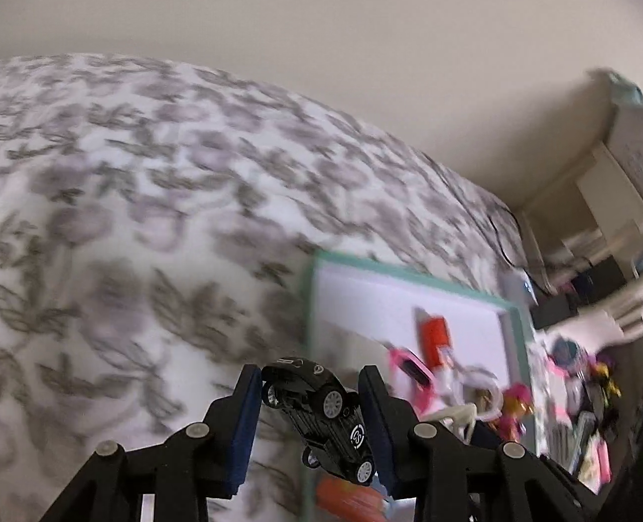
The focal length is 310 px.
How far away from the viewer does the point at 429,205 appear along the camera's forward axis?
1.330 feet

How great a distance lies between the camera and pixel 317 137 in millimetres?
377

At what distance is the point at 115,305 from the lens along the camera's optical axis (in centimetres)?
18.4

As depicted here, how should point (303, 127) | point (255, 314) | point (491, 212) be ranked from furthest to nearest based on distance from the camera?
point (491, 212), point (303, 127), point (255, 314)

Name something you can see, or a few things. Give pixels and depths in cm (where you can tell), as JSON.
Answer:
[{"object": "cable", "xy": [500, 248]}, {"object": "small black toy car", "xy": [326, 422], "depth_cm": 9.8}, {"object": "flowered bedspread", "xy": [85, 228], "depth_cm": 19.9}]

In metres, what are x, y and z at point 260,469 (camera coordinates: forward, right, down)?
(0.170, -0.041, 0.142)

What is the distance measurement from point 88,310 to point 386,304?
0.839 feet

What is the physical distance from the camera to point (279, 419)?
0.638 ft

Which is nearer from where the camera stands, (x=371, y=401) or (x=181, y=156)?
(x=371, y=401)

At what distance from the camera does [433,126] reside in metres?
0.474

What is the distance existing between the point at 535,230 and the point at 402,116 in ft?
1.481

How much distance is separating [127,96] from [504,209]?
0.674 metres

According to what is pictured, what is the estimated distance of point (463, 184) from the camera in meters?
0.499

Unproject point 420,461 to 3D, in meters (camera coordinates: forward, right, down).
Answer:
(0.063, 0.026, 0.051)

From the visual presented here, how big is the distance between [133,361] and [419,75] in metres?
0.517

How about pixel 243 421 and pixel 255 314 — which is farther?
pixel 255 314

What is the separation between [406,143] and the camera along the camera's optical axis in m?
0.496

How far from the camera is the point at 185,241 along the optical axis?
0.766ft
